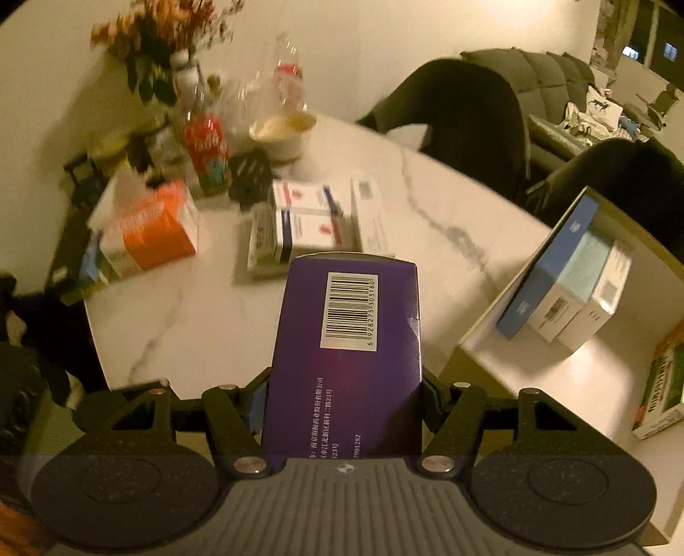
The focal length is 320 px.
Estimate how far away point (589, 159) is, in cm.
58.9
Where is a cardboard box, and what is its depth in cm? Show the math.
Position in the image: (345, 375)
Edge pixels: (272, 360), (420, 360)
Apparent size = 420 - 272 = 148 px
Physical size: about 5.2 cm
Distance = focal length * physical size / apparent size = 320 * 5.2 / 148 = 11.2 cm
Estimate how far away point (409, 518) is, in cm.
4.2
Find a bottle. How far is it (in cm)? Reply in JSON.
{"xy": [203, 132], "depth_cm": 37.7}
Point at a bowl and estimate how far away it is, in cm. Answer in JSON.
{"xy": [283, 143], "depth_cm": 46.0}
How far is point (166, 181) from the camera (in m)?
0.416
